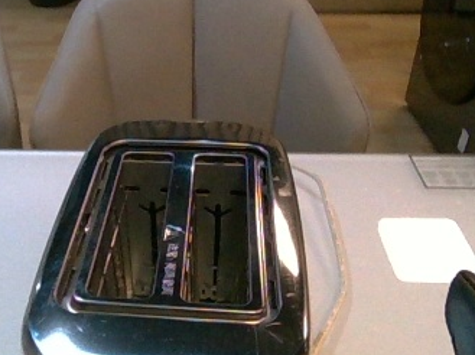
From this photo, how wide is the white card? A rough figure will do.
~0.09 metres

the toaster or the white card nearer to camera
the toaster

